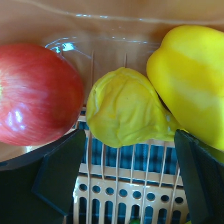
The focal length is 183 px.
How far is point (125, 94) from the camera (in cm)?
13.2
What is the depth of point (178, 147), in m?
0.138
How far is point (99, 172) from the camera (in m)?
0.204
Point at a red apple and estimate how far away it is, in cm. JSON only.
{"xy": [29, 93], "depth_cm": 11.9}
